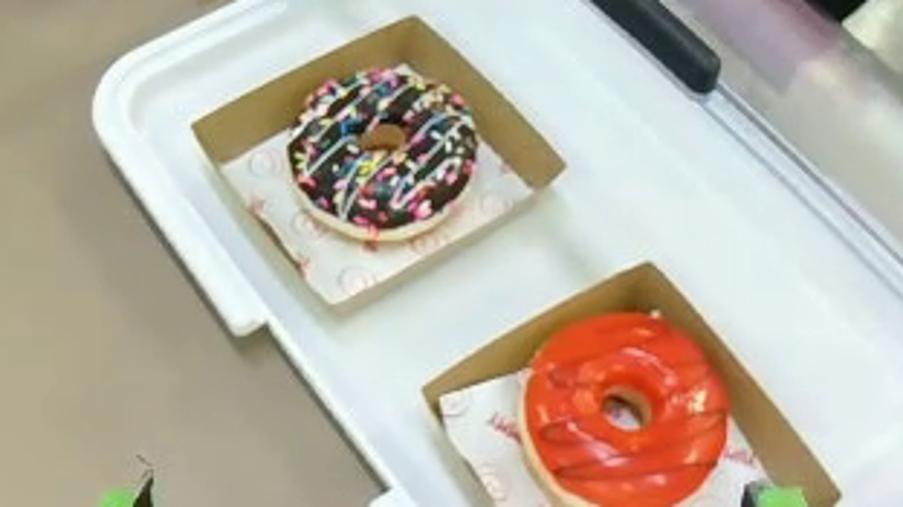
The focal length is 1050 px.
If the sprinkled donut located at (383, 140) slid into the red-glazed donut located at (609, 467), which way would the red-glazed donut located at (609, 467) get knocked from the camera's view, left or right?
right

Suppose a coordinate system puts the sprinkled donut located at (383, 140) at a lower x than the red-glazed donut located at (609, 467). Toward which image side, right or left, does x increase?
right

